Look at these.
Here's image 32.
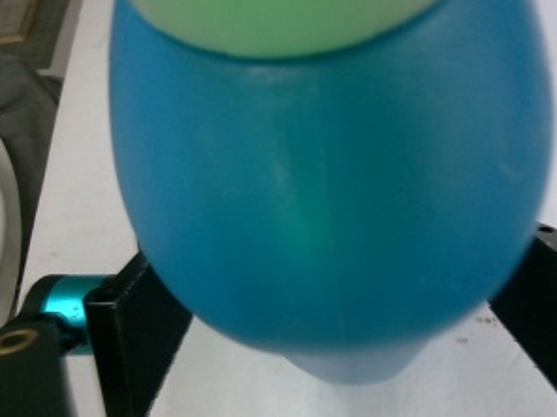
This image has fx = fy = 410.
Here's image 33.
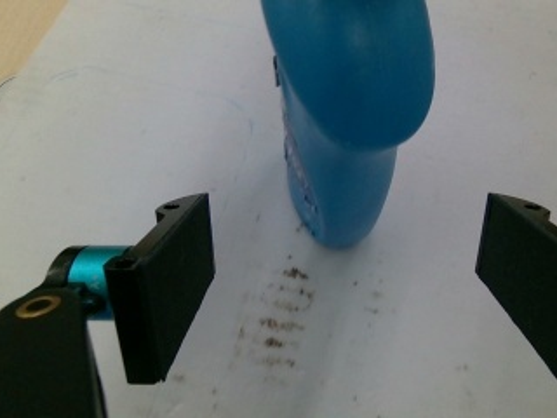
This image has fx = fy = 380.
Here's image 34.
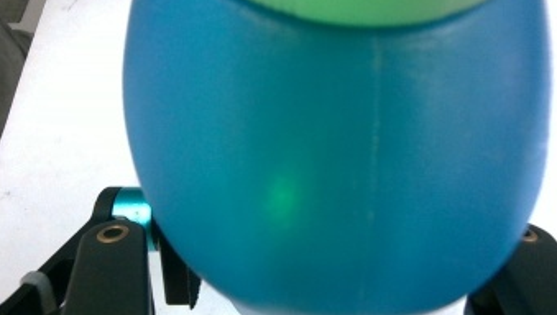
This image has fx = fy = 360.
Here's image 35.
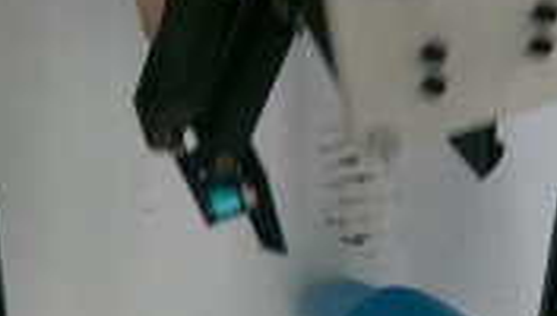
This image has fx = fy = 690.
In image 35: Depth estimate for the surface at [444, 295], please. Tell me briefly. Roughly 0.401 metres.
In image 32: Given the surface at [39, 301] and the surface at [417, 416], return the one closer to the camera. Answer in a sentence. The surface at [39, 301] is closer.
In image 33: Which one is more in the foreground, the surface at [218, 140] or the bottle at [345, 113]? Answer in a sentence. The nearer one is the bottle at [345, 113].
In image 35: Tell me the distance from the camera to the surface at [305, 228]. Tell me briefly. 0.400 metres from the camera.
